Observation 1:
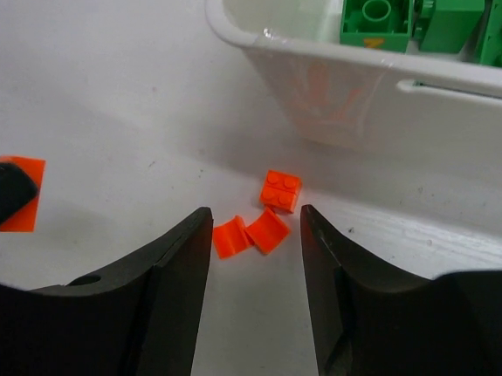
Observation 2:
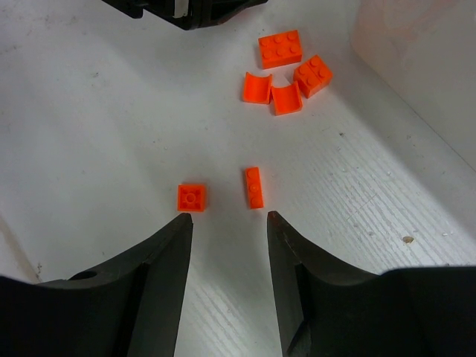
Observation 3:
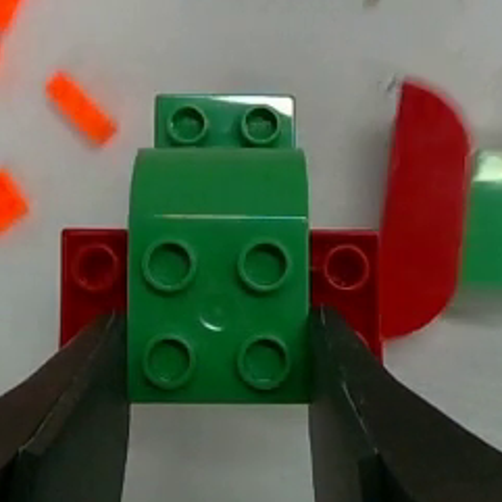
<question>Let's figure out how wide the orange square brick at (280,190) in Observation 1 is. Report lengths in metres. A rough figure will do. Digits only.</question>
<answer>0.02</answer>
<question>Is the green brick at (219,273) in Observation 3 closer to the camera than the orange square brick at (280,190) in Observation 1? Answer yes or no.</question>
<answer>Yes.</answer>
